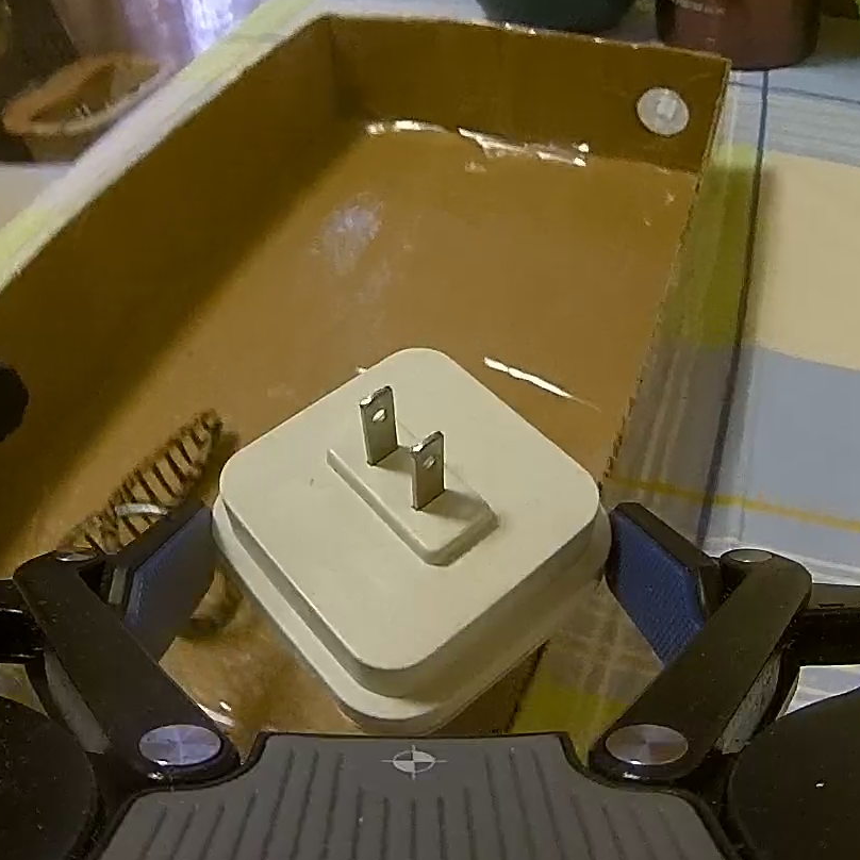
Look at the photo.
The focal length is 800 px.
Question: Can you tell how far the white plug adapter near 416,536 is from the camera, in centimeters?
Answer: Looks like 11.6 centimeters.

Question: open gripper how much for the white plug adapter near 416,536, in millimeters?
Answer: It's about 53 millimeters across.

